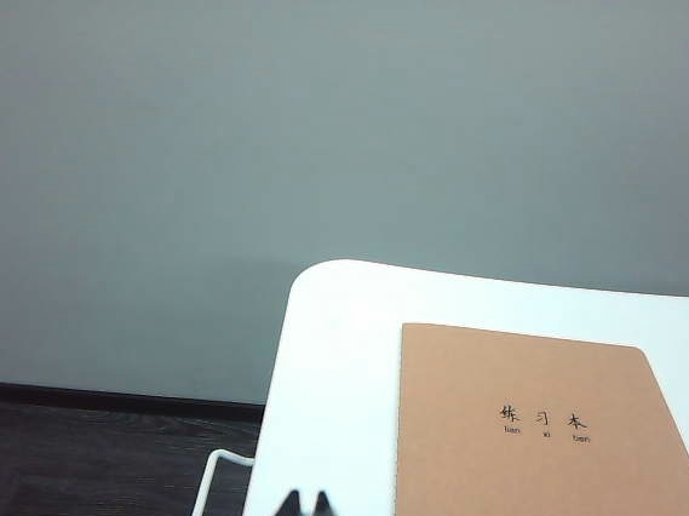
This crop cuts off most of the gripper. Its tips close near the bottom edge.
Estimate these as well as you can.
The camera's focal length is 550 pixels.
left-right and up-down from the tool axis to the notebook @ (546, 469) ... 4.7 inches to the right, 6.7 inches down.
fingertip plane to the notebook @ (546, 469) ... 6.7 inches.
